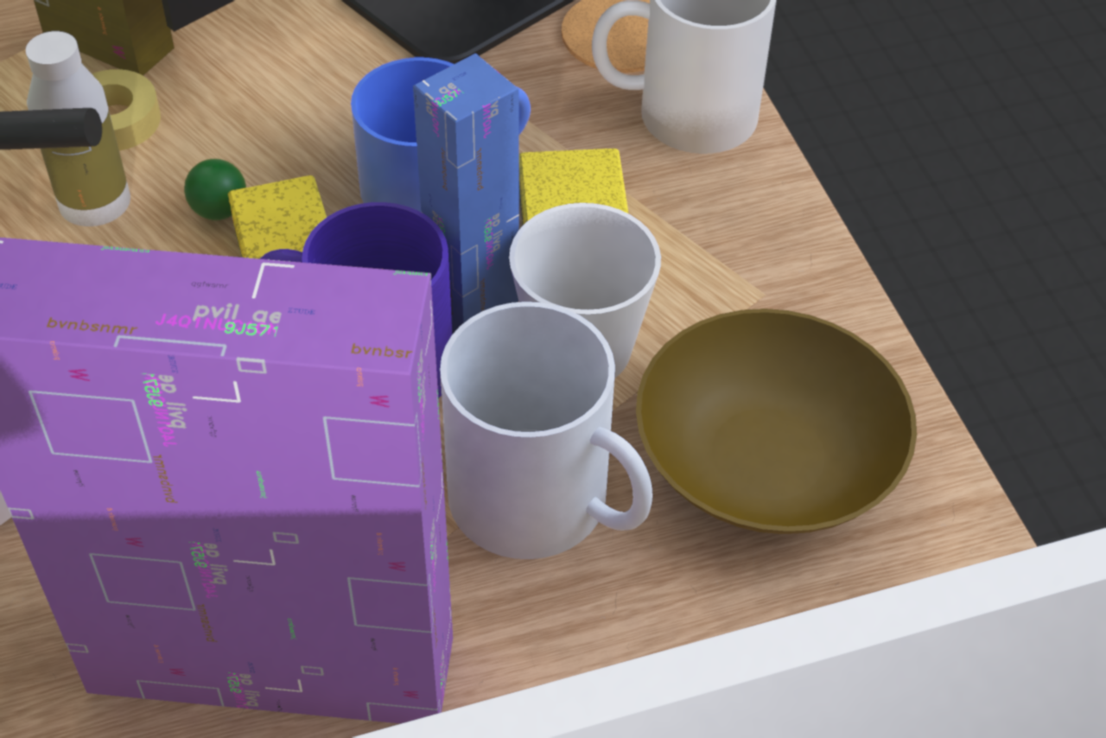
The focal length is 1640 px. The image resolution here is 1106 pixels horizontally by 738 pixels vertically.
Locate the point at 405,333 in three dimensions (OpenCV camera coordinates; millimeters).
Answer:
(-57, -14, 633)

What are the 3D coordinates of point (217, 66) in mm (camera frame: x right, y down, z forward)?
(-239, -216, 1167)

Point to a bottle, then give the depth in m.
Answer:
[77, 170], 1.027 m

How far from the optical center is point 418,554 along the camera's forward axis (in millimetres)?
717

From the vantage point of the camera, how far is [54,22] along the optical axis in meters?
1.164

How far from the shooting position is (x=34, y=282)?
2.120 feet

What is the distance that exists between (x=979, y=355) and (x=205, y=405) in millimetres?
1612

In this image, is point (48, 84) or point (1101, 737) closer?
point (1101, 737)

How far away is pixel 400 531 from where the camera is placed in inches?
27.75

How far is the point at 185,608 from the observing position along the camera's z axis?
774 mm

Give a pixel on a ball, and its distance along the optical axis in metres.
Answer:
(212, 187), 1.041 metres

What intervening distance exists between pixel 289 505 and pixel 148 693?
0.208 m

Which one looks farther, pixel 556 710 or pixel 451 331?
pixel 451 331

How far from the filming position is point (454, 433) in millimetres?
854

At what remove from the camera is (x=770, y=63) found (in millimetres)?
2463

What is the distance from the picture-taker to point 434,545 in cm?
75.0

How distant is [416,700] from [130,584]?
6.15 inches

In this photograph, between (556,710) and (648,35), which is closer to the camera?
(556,710)

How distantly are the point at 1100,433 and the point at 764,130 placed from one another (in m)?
1.070
